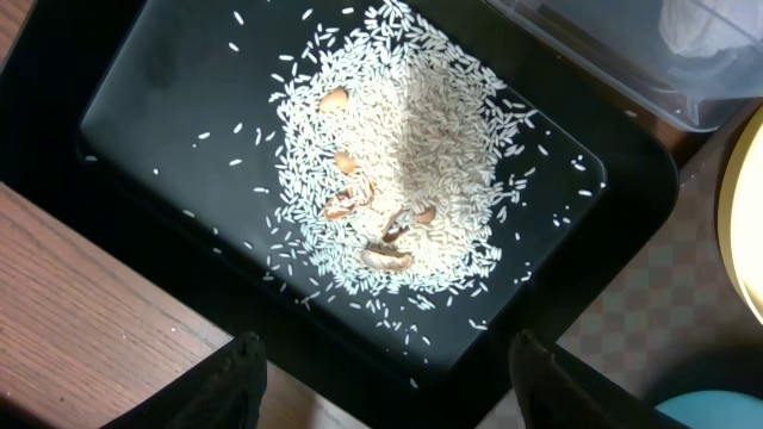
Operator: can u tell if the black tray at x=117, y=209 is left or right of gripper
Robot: left
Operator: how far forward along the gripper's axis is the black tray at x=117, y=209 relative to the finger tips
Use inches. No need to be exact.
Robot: 4 in
